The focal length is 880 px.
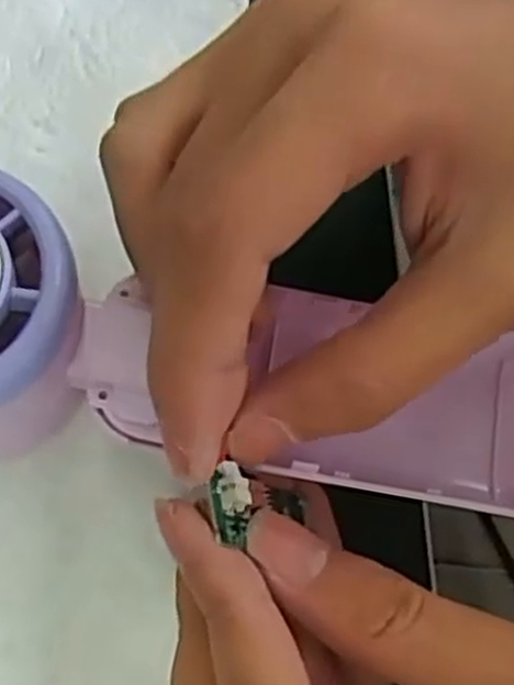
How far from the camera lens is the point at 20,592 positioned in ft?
0.68

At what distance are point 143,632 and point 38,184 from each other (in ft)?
0.40

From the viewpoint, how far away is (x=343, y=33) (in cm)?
15.2

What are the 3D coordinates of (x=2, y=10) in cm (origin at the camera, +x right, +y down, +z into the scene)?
(-7.7, -10.0, 25.9)

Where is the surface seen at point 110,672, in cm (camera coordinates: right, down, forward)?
(-3.4, 7.6, 20.2)

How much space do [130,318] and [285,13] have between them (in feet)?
0.23

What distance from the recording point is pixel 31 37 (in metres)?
0.26

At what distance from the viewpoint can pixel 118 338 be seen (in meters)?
0.19

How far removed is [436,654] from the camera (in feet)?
0.55

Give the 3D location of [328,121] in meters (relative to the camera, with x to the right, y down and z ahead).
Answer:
(0.012, -0.038, 0.149)

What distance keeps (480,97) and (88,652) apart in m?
0.15

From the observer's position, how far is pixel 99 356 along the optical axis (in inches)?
7.51

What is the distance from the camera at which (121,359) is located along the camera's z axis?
0.626 ft

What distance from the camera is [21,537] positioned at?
211 mm

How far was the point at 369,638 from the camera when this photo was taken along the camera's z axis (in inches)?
6.72

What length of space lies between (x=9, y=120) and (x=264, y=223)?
13.0cm

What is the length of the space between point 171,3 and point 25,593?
17.6 cm
